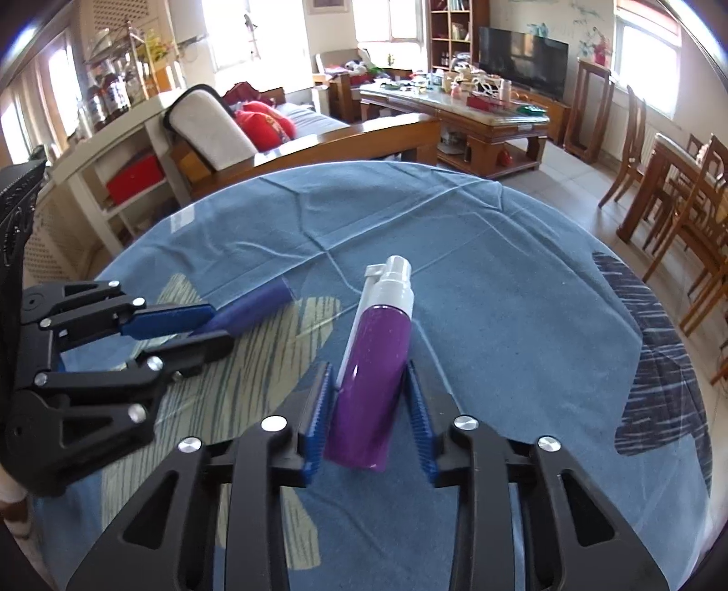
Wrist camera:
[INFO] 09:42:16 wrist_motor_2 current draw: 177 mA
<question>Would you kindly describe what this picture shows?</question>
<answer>A black gripper's jaws are around a purple bottle with a whitish top over a blue cloth, with another gripper at the left and a furnished living room behind.</answer>
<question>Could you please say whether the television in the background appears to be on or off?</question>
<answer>The television appears to be off, as its screen is dark.</answer>
<question>Compute the depth of the purple spray bottle near [378, 345] in camera coordinates. In m, please.</question>
<answer>0.113 m</answer>
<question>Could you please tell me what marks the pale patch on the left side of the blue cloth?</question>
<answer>The pale patch is marked with thin, dark, uneven stripes.</answer>
<question>The coffee table near [460, 113] is how far from point [367, 517] in m?</question>
<answer>1.782 m</answer>
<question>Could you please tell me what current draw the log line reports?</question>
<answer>177 mA</answer>
